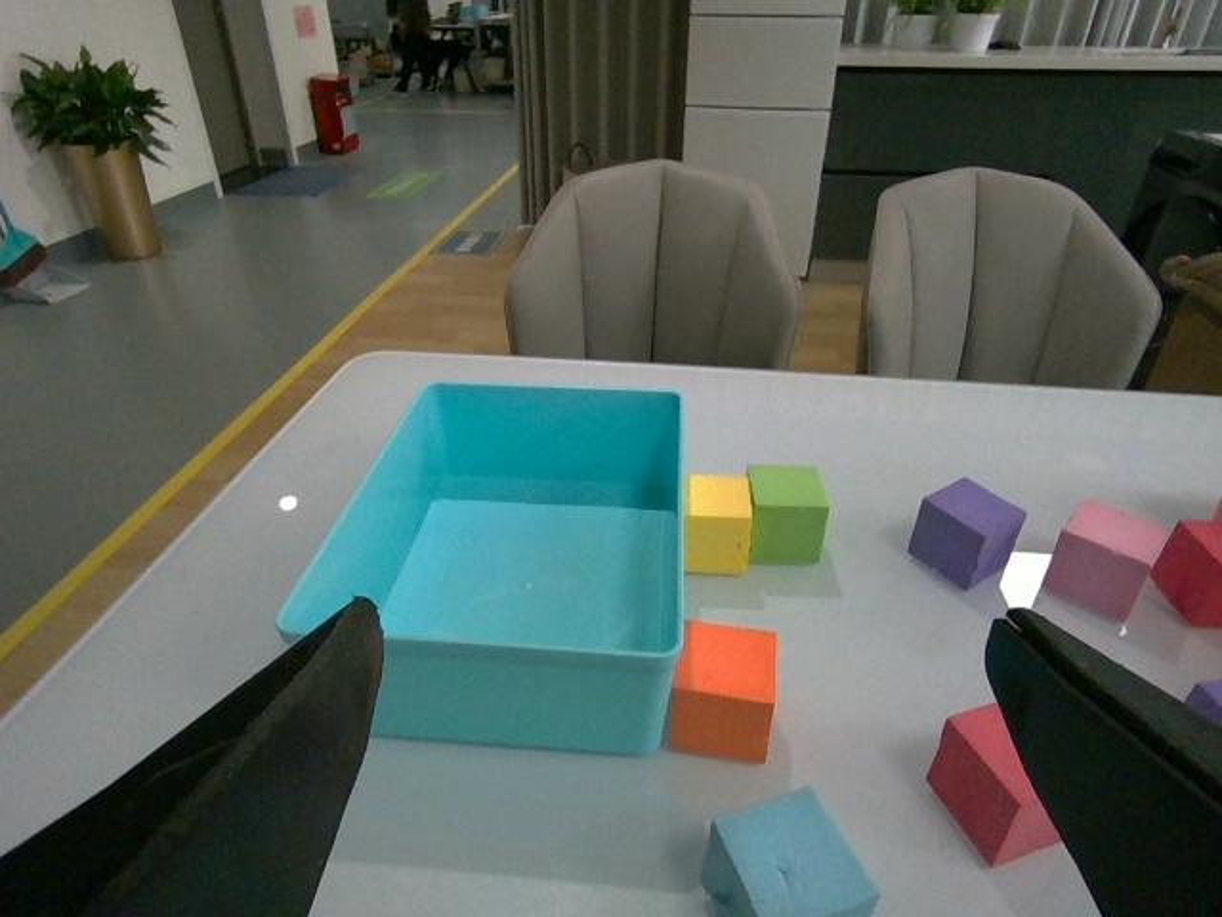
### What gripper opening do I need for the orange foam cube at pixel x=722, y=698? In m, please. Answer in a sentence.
The orange foam cube at pixel x=722, y=698 has a width of 0.058 m.

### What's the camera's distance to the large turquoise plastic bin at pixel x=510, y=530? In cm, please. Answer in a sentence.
Seen from the camera, the large turquoise plastic bin at pixel x=510, y=530 lies at a depth of 68.0 cm.

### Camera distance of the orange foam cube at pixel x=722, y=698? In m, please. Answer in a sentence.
Seen from the camera, the orange foam cube at pixel x=722, y=698 lies at a depth of 0.450 m.

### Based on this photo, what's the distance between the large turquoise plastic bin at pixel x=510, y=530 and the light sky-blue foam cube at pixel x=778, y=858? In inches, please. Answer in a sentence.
The distance separating the large turquoise plastic bin at pixel x=510, y=530 and the light sky-blue foam cube at pixel x=778, y=858 is roughly 15.0 in.

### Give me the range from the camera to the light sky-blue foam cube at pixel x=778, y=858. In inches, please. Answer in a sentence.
From where the picture was taken, the light sky-blue foam cube at pixel x=778, y=858 is about 14.3 in away.

